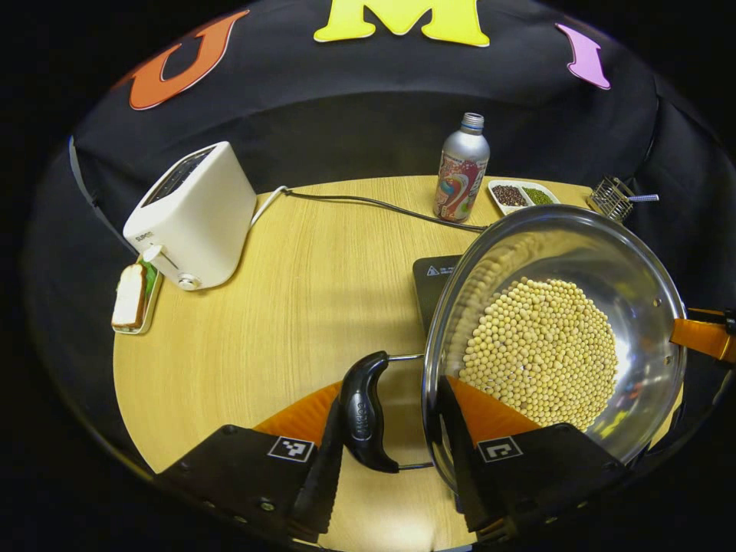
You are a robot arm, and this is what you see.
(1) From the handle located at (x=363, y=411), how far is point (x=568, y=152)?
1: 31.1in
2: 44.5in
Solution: 1: 31.1in
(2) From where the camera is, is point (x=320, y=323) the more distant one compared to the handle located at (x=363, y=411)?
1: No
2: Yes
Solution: 2: Yes
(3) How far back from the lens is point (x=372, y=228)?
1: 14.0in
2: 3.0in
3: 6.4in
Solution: 1: 14.0in
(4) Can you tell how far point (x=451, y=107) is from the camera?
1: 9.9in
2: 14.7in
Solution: 2: 14.7in
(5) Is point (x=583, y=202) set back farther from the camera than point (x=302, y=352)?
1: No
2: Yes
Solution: 2: Yes
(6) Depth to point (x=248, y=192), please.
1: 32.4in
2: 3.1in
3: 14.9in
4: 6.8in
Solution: 3: 14.9in
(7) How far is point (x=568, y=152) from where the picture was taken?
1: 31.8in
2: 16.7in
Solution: 2: 16.7in
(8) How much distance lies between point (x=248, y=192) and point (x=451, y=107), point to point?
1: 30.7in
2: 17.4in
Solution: 2: 17.4in
